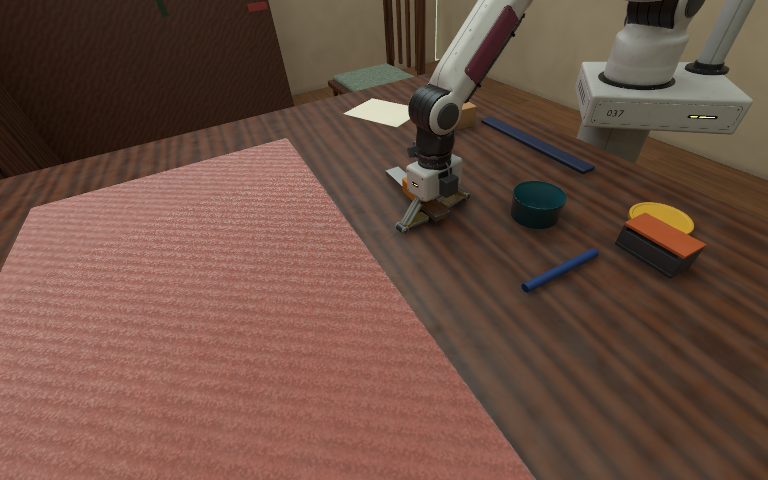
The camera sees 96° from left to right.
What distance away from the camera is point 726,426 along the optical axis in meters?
0.405

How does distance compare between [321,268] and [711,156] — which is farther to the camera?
[711,156]

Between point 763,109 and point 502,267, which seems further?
point 763,109

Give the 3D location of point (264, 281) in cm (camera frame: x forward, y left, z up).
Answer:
(61.5, 21.1, -7.3)

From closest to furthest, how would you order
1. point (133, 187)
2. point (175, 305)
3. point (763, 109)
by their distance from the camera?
point (175, 305)
point (133, 187)
point (763, 109)

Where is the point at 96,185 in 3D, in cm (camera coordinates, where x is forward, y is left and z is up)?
(95.2, 78.7, 14.9)

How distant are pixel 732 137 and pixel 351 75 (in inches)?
91.08

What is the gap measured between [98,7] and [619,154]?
3.009 meters

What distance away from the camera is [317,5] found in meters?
3.280

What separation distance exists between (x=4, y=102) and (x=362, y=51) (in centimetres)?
286.8

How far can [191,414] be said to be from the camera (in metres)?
0.448

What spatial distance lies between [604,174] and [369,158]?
57.3 cm

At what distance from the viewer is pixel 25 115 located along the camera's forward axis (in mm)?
2224

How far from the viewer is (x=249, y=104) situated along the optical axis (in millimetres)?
2915

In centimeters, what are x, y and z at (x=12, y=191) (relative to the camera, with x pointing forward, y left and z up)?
(96.2, 102.8, 13.4)

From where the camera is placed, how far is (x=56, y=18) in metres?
2.140

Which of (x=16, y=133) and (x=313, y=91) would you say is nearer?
(x=16, y=133)

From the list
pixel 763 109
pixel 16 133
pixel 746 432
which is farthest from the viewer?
pixel 16 133

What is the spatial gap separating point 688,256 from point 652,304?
0.307 feet

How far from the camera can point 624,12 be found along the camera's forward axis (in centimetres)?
228.9

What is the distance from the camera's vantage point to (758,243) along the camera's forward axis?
24.09 inches

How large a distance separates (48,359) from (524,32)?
362.1cm

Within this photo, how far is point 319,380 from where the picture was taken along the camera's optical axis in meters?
0.469
